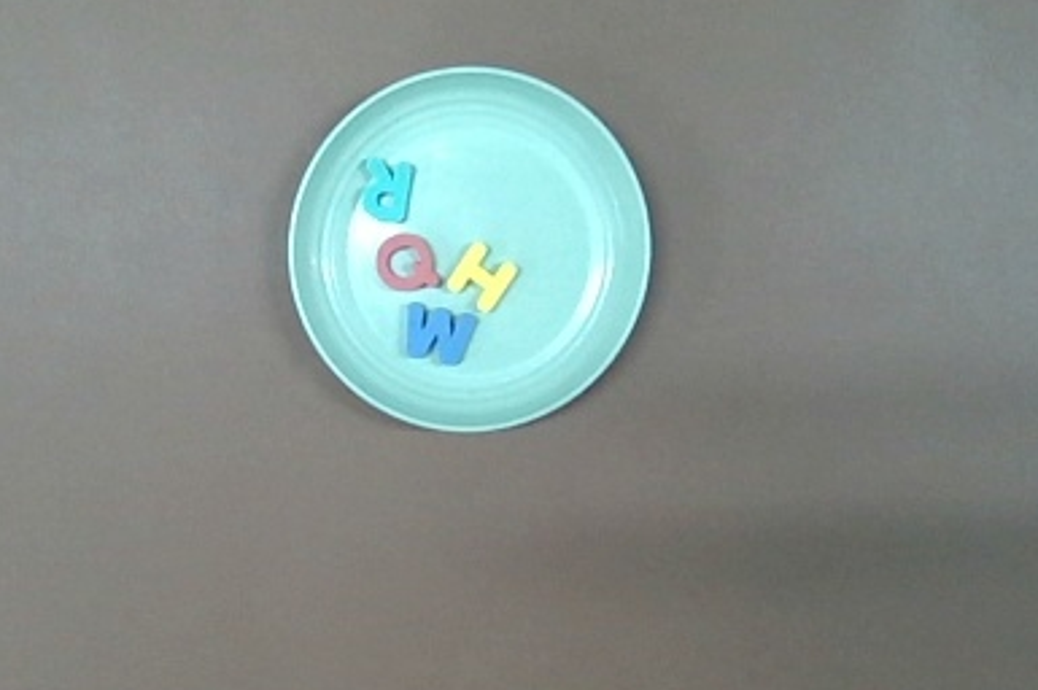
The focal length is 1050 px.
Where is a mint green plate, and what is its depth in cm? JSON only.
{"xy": [524, 173], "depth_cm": 58.8}
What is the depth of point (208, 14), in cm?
59.1
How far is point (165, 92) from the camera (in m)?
0.599
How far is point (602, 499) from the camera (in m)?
0.618
